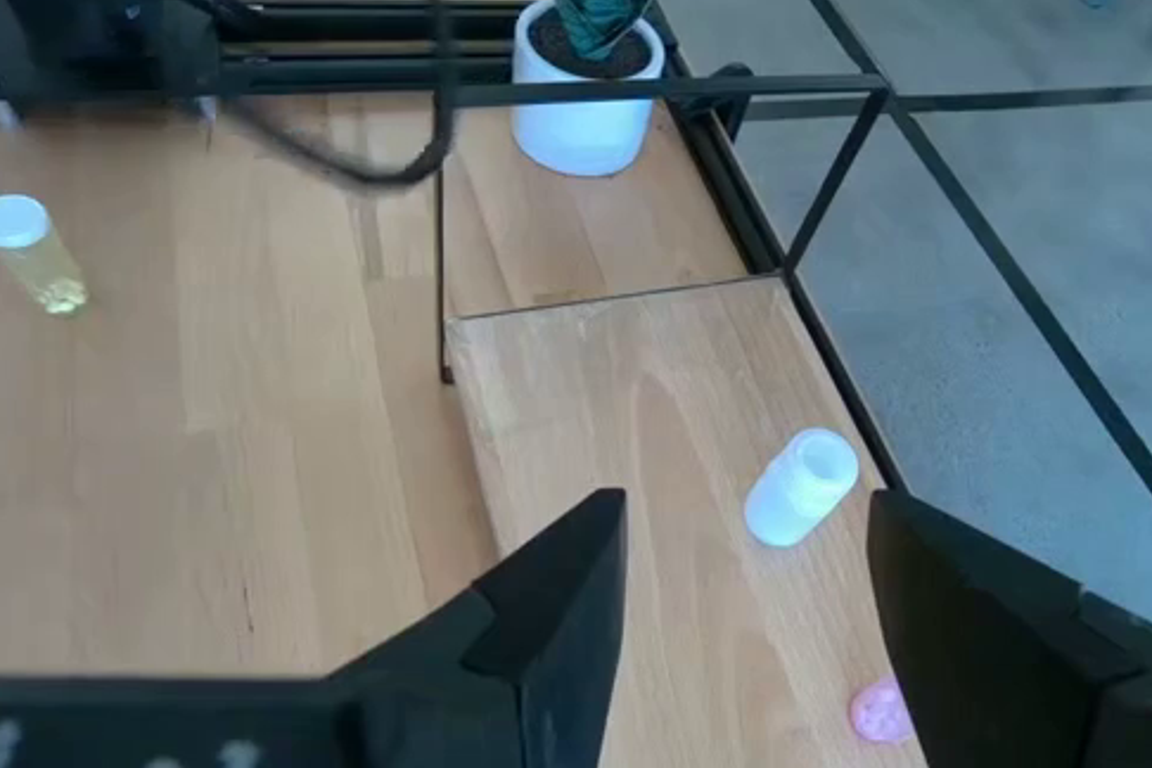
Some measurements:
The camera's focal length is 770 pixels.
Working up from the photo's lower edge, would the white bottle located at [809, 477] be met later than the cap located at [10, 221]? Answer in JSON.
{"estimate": "no"}

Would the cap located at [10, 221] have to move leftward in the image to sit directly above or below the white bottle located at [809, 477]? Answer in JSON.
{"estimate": "no"}

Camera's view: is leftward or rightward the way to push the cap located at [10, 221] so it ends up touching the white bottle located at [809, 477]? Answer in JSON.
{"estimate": "rightward"}

